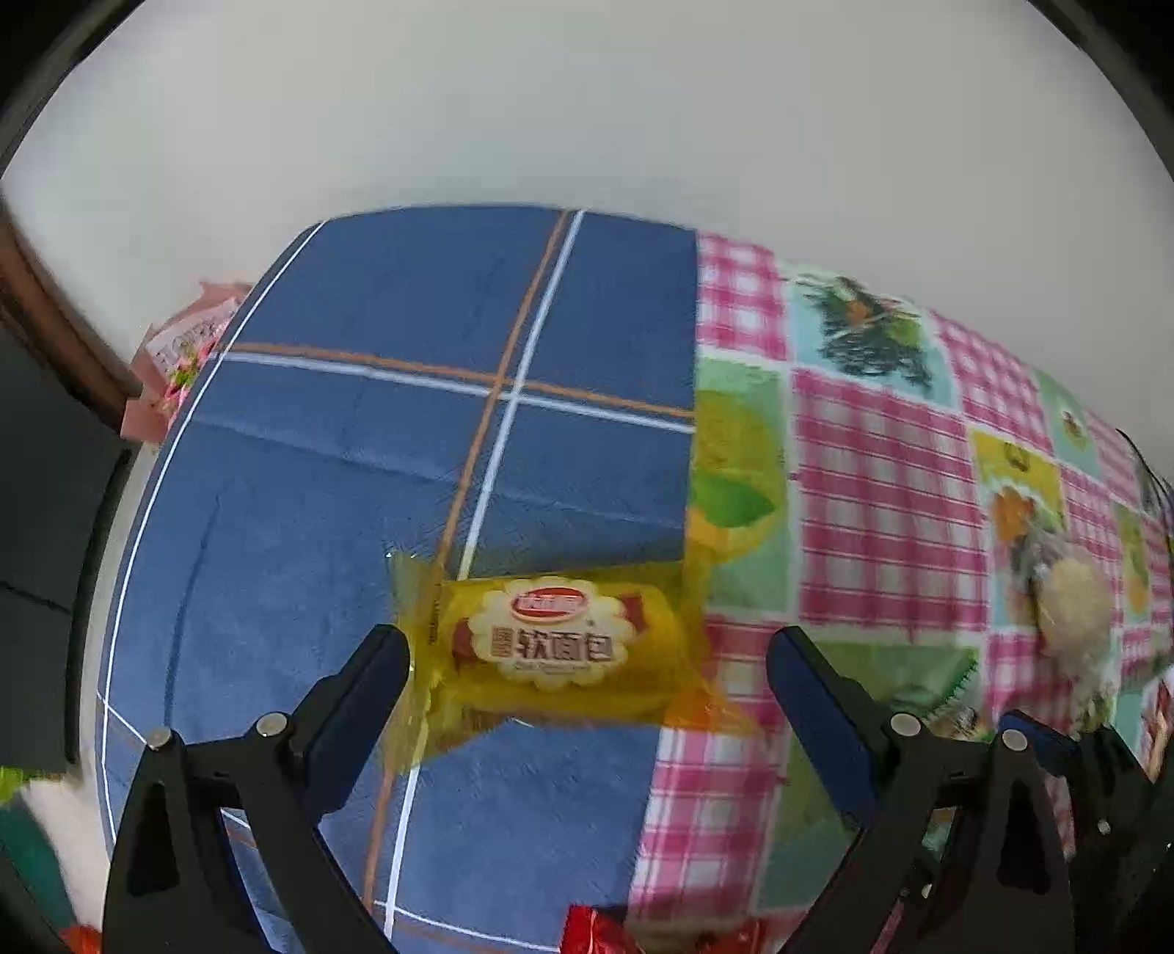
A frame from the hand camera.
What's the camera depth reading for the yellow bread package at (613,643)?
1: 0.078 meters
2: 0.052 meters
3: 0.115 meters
3: 0.115 meters
